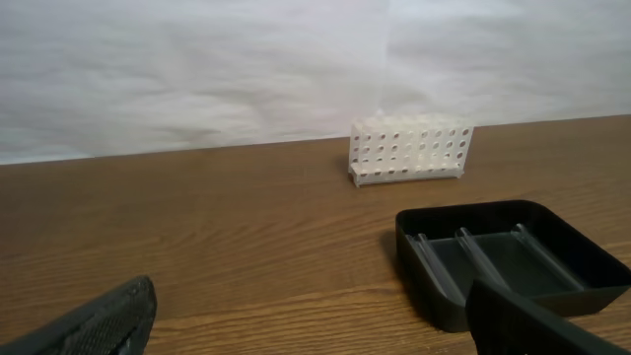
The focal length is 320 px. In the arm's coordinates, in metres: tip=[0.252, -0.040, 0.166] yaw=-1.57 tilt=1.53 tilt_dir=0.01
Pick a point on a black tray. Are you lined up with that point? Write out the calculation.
Black tray: at (601, 275)
Where the gripper would land if it went straight down: below the picture
Gap right in the picture ≈ 0.270 m
Gap up in the picture ≈ 0.160 m
Picture right, in the arm's axes = (cos(yaw), sin(yaw)) = (cos(-1.57), sin(-1.57)) = (0.001, -1.000)
Picture up, in the arm's axes = (-sin(yaw), cos(yaw)) = (1.000, 0.001)
Move = gap right * picture right + gap up * picture up = 0.270 * (0.001, -1.000) + 0.160 * (1.000, 0.001) = (0.160, -0.270) m
New position = tip + move = (0.252, -0.040) + (0.160, -0.270) = (0.412, -0.310) m
Length of the move = sqrt(0.160^2 + (-0.270)^2) = 0.314 m
Lined up (within 0.02 m)? 0.314 >= 0.02, so no
